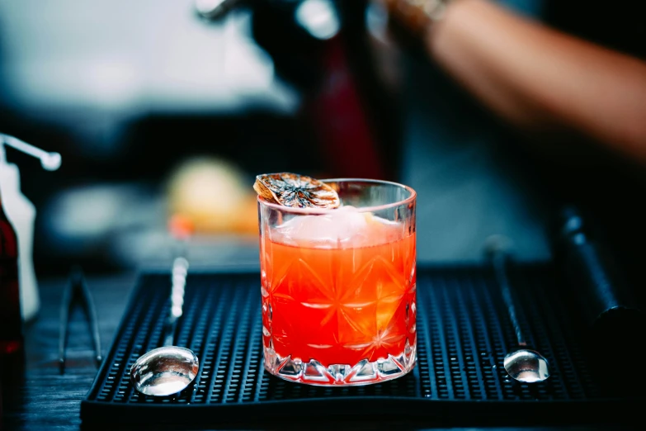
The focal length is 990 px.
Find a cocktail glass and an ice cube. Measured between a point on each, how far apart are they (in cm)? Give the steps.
Cocktail glass: at (341, 286), depth ≈ 51.5 cm
Ice cube: at (325, 228), depth ≈ 51.2 cm
Gap in the image plane ≈ 3.2 cm
Depth gap = 51.5 - 51.2 = 0.3 cm
Distance = sqrt(gap in the image plane^2 + depth gap^2) = sqrt(3.2^2 + 0.3^2) = 3.2 cm
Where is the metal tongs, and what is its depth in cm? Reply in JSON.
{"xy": [89, 310], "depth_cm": 65.2}
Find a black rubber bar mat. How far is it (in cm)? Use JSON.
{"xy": [423, 392], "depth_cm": 50.7}
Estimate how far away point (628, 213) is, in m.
0.747
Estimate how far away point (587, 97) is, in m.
0.688
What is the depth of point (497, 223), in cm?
95.1
